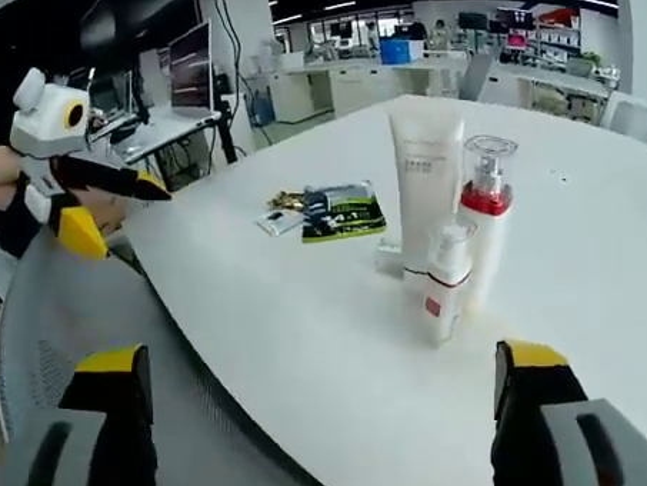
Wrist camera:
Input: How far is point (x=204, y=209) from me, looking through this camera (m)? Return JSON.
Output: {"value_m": 0.539}
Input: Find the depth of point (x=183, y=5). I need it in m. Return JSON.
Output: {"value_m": 0.446}
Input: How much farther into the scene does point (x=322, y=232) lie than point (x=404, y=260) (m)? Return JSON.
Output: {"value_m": 0.132}
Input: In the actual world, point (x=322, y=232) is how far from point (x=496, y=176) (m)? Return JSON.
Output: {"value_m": 0.267}
